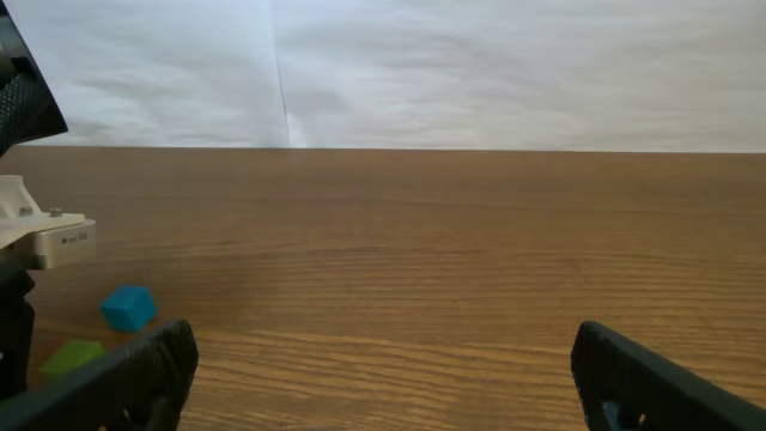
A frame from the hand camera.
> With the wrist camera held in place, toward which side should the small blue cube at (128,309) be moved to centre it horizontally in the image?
right
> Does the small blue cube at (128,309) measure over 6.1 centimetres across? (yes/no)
No
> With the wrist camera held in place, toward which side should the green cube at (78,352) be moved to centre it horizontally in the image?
right
